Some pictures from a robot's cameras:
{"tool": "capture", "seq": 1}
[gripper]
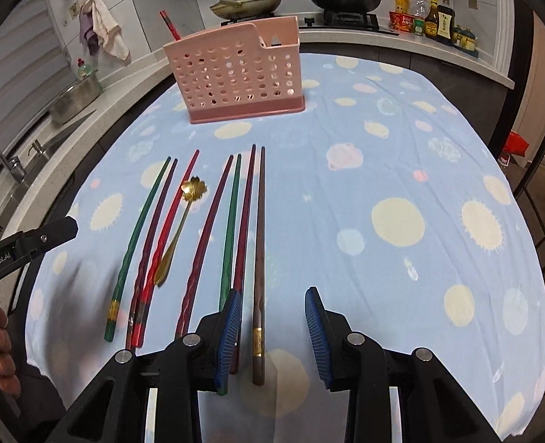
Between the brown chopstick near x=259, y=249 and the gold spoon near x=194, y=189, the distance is 98 millimetres.
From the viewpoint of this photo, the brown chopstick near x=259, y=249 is 186 millimetres away.
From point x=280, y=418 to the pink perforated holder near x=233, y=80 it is 371 millimetres.
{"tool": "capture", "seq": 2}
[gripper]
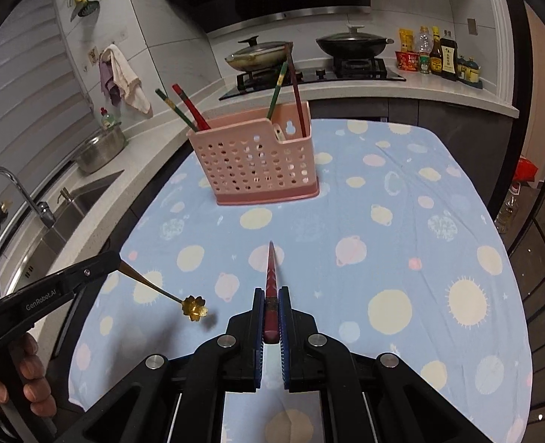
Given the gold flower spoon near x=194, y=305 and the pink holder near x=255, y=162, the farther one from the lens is the pink holder.
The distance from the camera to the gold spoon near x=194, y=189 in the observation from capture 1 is 227 millimetres.
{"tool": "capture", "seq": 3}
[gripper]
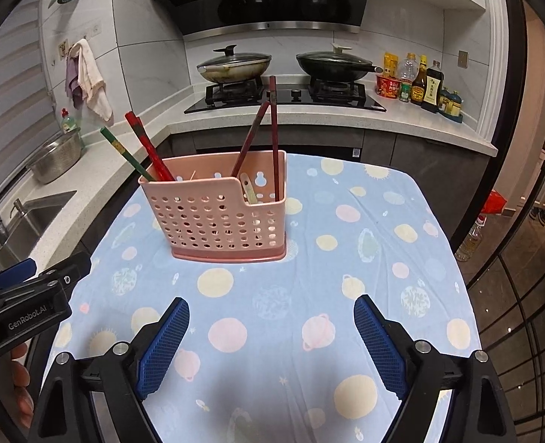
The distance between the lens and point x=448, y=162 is 701 millimetres.
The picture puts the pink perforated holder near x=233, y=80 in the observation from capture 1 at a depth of 280 millimetres.
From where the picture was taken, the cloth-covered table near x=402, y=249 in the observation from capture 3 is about 339 millimetres away.
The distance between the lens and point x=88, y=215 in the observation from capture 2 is 435 millimetres.
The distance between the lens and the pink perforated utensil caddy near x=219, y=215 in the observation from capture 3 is 280 millimetres.
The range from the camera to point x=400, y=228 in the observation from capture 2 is 289 millimetres.
